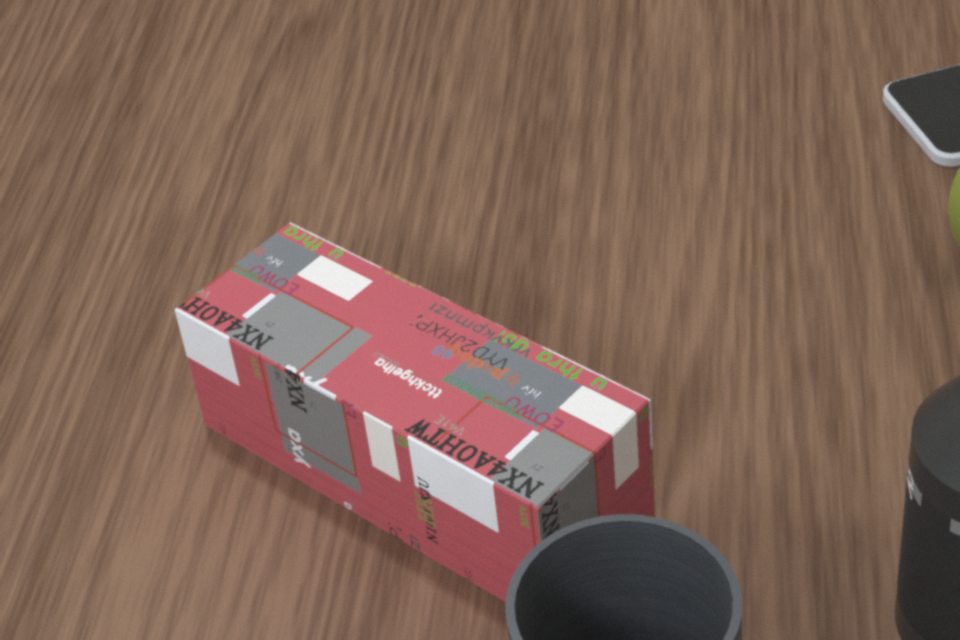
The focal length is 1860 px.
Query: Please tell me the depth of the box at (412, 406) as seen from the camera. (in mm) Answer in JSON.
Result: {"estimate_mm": 731}
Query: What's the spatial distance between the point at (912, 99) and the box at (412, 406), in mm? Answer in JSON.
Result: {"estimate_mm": 367}
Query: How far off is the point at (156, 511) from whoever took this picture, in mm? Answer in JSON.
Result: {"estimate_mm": 798}
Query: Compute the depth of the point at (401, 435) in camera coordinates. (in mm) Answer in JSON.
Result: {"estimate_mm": 721}
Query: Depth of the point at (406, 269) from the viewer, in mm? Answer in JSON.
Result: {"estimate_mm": 904}
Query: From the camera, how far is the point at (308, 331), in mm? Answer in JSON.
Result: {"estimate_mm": 769}
